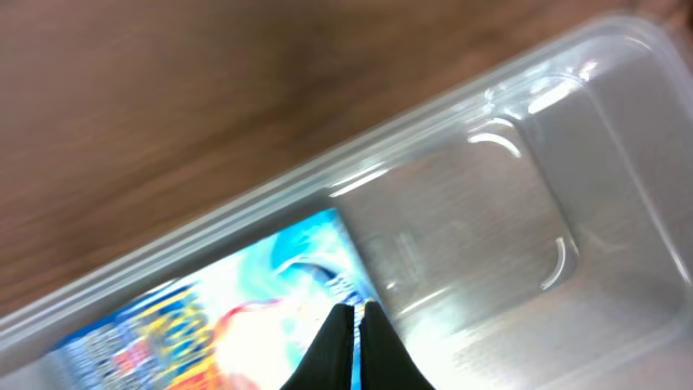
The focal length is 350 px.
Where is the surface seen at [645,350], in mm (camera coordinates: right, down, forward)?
(174, 91, 205)

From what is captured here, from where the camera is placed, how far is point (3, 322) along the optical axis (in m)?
0.222

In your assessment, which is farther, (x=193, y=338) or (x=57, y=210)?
(x=57, y=210)

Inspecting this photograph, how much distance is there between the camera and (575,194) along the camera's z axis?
0.678 feet

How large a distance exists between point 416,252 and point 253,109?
5.17 inches

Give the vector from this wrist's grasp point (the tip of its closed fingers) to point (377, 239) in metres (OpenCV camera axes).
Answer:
(0.018, -0.007, 0.116)

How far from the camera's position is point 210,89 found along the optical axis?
0.216 metres

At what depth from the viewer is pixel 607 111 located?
0.206m

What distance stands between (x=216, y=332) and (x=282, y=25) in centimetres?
18.0

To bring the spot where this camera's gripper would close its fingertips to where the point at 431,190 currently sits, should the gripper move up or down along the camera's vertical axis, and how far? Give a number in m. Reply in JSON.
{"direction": "up", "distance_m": 0.037}

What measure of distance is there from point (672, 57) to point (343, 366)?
262mm

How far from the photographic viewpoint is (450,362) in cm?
21.1

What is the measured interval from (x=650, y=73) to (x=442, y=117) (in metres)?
0.124

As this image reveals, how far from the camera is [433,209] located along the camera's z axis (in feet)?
0.689

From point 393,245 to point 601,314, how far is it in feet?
0.426

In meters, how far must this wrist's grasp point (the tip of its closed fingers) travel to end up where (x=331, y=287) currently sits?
0.088

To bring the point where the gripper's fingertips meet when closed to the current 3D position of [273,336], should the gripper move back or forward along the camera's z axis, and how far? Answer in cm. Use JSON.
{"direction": "forward", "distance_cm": 8.7}

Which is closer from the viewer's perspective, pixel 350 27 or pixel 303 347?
pixel 303 347

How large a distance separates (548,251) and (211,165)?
0.210 m

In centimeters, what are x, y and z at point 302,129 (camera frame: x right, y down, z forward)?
(-2.8, -4.0, 21.4)

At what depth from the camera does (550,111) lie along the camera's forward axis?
0.207 m

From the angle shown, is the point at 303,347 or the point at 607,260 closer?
the point at 303,347

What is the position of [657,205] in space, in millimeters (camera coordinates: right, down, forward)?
(181, 6, 205)

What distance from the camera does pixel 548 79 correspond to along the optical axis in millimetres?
207

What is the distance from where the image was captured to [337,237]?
0.597 feet
